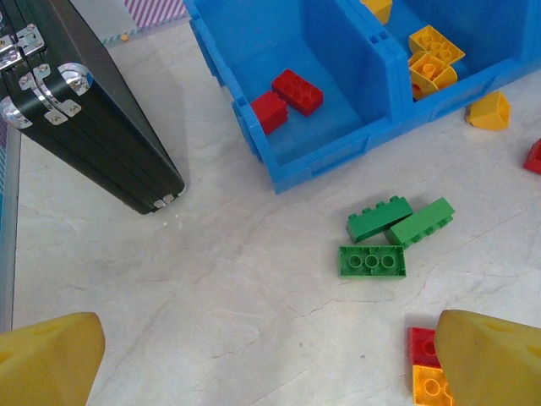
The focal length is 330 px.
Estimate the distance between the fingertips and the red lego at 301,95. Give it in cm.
37.0 centimetres
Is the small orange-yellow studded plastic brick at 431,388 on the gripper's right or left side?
Right
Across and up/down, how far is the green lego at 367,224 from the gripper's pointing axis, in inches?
4.1 inches to the right / 3.7 inches down
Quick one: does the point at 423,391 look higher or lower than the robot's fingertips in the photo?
Lower
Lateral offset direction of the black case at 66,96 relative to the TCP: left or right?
Left
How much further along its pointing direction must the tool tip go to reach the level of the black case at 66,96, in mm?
165 millimetres
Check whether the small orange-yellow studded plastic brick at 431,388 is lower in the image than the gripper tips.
Yes
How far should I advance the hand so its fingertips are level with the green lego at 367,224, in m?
0.226 metres
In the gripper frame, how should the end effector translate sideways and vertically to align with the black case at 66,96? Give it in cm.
13.6 centimetres to the left / 4.0 centimetres up
